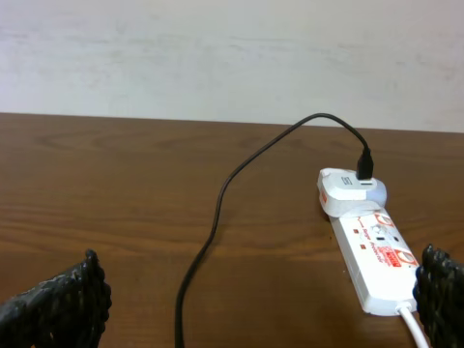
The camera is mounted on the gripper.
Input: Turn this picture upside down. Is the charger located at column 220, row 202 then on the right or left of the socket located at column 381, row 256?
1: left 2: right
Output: 2
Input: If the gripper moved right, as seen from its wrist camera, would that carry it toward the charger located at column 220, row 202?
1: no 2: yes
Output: 1
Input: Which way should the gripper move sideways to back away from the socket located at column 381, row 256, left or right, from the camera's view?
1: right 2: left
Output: 2
